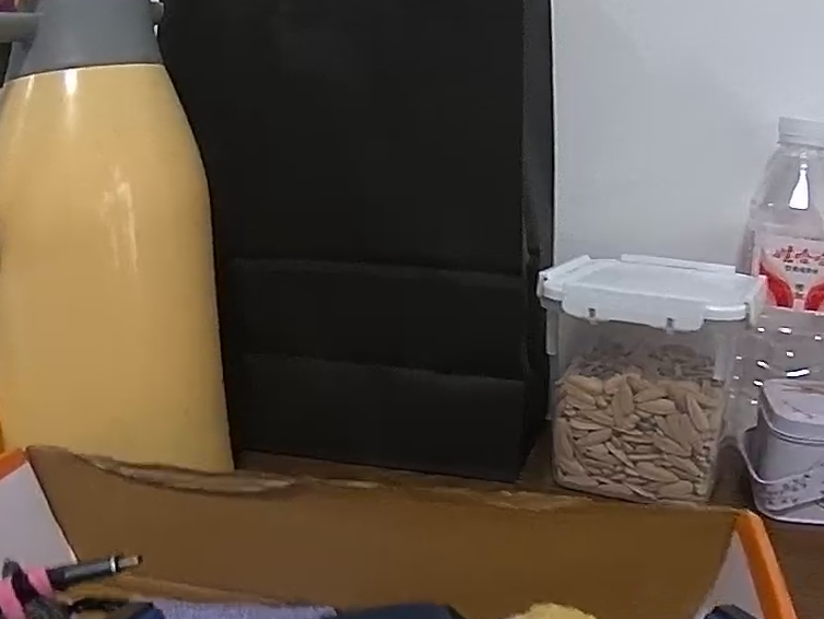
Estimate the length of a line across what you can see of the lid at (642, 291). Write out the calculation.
Actual size ~ 12.1 cm
Endpoints: (540, 280), (760, 304)
Size in the image = sqrt((760 - 540)**2 + (304 - 280)**2) = 221 px
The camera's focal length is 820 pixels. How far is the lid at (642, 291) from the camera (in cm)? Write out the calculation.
Distance = focal length * actual size / size in the image = 820 * 12.1 / 221 = 44.9 cm
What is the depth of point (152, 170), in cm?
38.6
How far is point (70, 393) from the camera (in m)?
0.396
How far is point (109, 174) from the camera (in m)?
0.372
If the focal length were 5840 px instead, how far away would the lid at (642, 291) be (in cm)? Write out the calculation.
Distance = focal length * actual size / size in the image = 5840 * 12.1 / 221 = 319.7 cm
